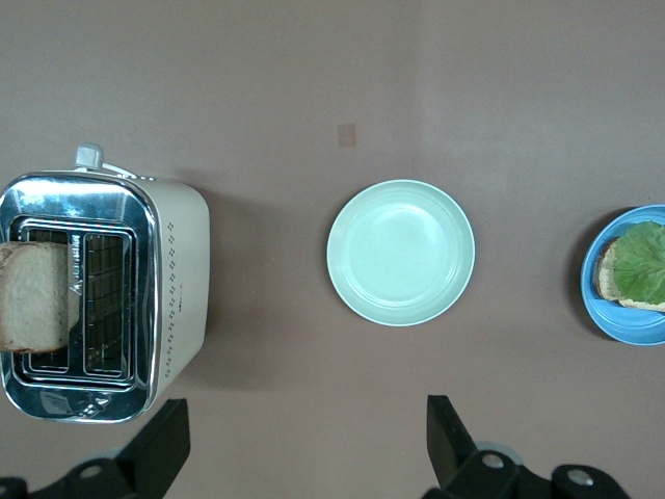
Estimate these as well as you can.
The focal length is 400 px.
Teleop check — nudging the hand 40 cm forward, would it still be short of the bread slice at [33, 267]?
Nope
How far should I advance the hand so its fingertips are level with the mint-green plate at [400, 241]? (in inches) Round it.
15 in or so.
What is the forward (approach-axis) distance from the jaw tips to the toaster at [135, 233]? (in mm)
Looks like 213 mm.
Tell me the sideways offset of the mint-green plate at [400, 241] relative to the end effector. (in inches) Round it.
That's 4 in to the right.
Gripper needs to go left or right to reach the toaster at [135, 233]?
Left, I think.
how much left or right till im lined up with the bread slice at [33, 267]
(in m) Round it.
From here, 0.26 m to the left.
